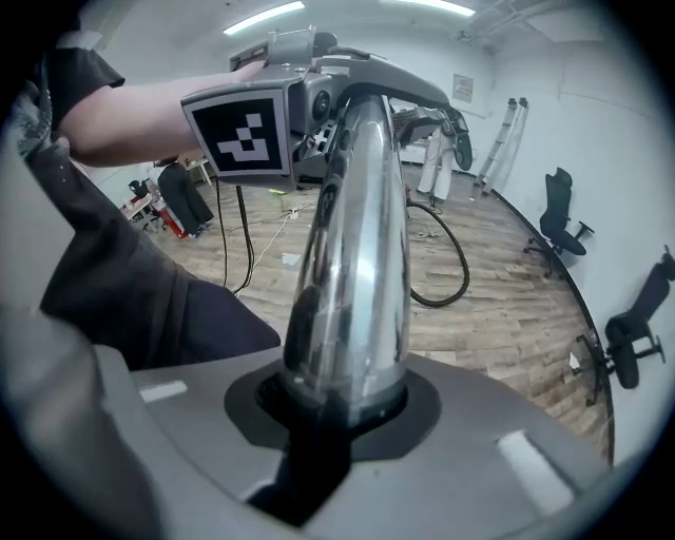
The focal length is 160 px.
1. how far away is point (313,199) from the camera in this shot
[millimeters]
2158 millimeters
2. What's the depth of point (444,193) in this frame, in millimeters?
1854 millimeters
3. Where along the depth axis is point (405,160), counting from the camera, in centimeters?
329.4 centimeters
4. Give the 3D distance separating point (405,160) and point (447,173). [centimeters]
209.7 centimeters
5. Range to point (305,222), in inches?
69.2 inches
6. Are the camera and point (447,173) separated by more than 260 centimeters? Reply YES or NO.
NO
